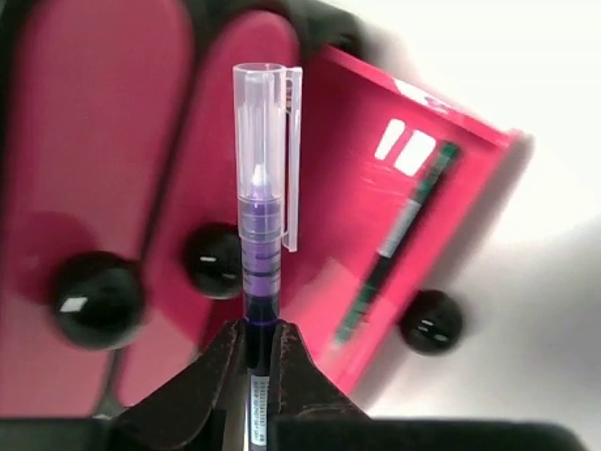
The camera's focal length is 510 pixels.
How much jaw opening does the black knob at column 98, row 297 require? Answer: 27 mm
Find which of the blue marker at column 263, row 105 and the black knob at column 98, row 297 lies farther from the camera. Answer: The black knob
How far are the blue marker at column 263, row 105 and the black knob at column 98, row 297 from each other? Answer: 77 mm
